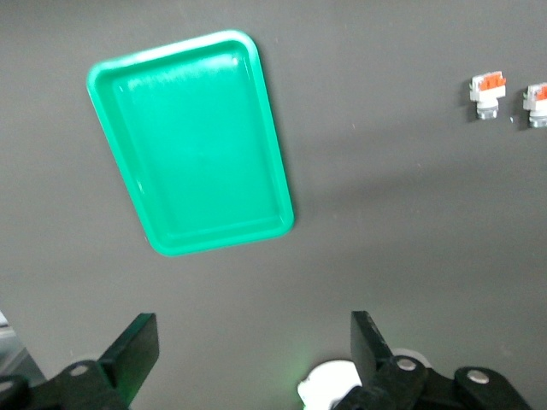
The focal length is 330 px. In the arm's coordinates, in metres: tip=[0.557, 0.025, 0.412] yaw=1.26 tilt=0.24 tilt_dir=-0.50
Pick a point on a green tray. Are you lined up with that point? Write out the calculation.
Green tray: at (183, 107)
Where the gripper would land: (280, 168)
Offset right in the image ≈ -0.155 m
Offset up in the image ≈ 0.098 m
Image right, in the arm's axes = (cos(yaw), sin(yaw)) = (cos(1.26), sin(1.26)) = (0.306, 0.952)
Image up, in the arm's axes = (-sin(yaw), cos(yaw)) = (-0.952, 0.306)
Move = offset right × image right + offset up × image up = -0.155 × (0.306, 0.952) + 0.098 × (-0.952, 0.306) = (-0.141, -0.118) m
Target = tip + move = (0.557, 0.025) + (-0.141, -0.118) = (0.416, -0.093) m
Distance to move = √((-0.141)² + (-0.118)²) = 0.184 m
Lined up (within 0.02 m)? 0.184 ≥ 0.02, so no
